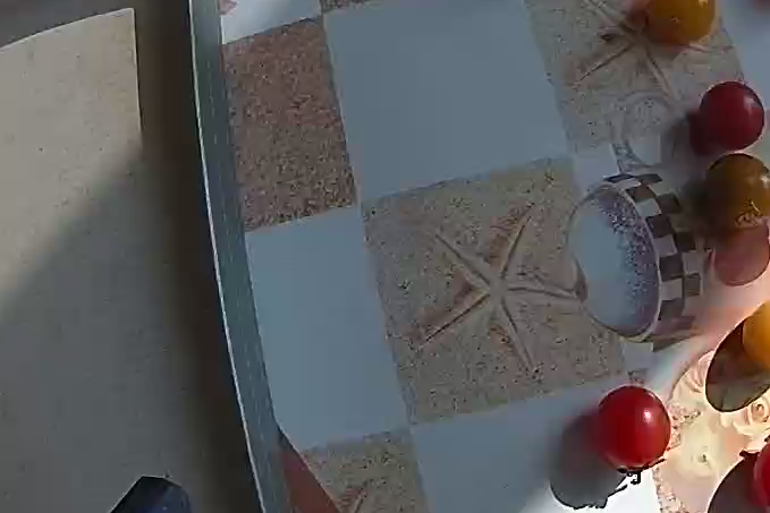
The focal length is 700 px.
If the robot shifts sideways to the camera's left, does it go toward or away from the white tray seen at 2,289?
Answer: toward
Sorting the image centre and the white tray seen at 2,289 by x descending, which comes first, the centre or the object?
Answer: the centre
Drag the red tomato seen at 632,427 horizontally toward the nearest side edge of the frame. Which of its sides is at the front, right or left?
Answer: right
